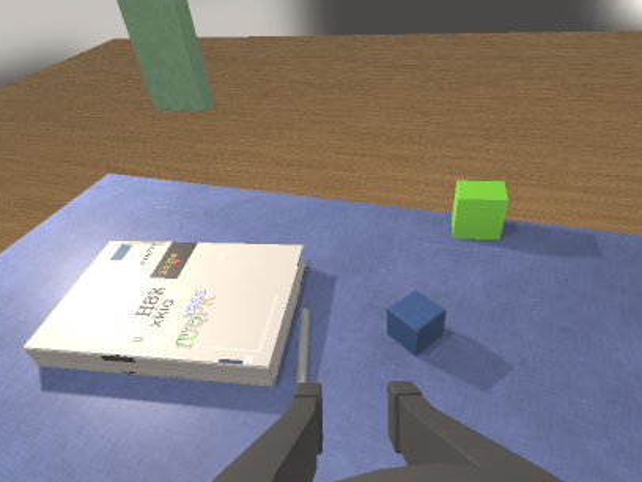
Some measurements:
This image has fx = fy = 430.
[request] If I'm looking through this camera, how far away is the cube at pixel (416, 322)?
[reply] 31.2 centimetres.
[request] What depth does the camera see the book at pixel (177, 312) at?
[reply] 35.1 centimetres.
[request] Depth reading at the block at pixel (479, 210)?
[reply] 41.1 centimetres.
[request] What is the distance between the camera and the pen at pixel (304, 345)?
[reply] 33.2 centimetres.
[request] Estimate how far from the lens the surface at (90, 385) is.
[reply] 32.9 centimetres.
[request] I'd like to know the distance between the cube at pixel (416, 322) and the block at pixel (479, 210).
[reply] 15.3 centimetres.
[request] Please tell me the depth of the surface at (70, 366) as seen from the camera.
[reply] 34.1 centimetres.
